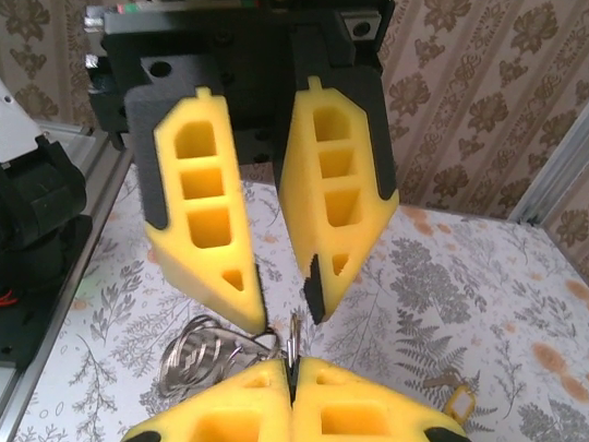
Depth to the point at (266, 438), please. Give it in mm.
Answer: About 61 mm from the camera.
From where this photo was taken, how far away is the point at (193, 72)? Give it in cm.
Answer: About 11.9 cm from the camera.
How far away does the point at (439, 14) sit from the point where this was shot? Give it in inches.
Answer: I'd say 23.7 in.
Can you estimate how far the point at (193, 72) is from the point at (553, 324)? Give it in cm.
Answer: About 61.1 cm.
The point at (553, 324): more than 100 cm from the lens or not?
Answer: No
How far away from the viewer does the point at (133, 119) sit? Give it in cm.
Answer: The point at (133, 119) sits about 11.0 cm away.
